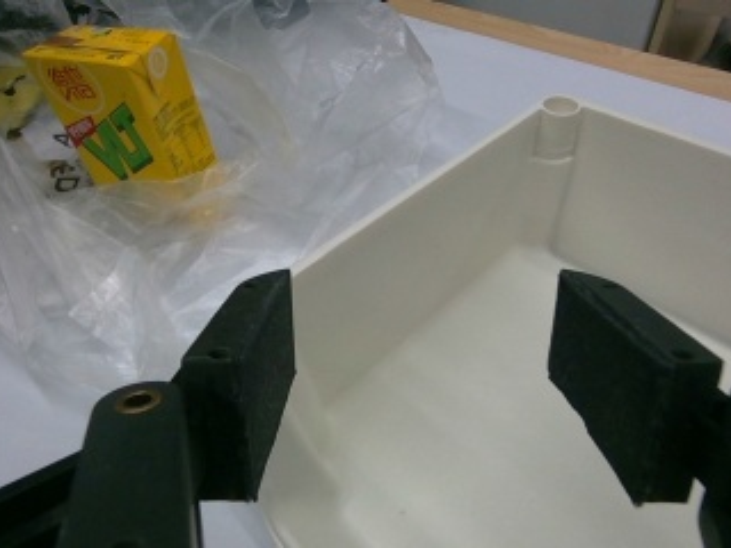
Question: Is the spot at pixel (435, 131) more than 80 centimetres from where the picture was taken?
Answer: no

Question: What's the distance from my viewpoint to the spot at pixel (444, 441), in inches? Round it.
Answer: 8

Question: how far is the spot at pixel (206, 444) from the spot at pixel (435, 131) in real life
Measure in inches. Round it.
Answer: 13

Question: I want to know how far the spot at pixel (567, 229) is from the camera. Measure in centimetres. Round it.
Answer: 25

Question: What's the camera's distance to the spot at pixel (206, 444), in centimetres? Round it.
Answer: 7

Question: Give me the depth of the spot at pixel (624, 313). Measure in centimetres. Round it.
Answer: 8

